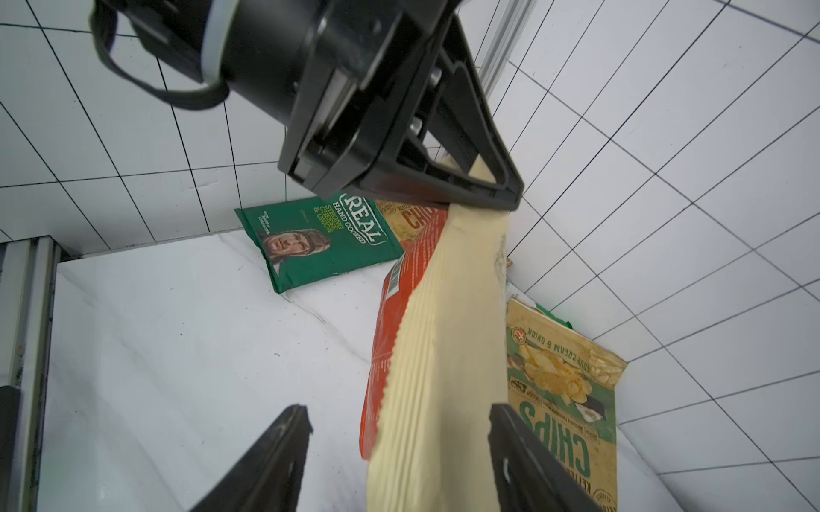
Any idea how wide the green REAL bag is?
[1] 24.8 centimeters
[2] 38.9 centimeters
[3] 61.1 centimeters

1

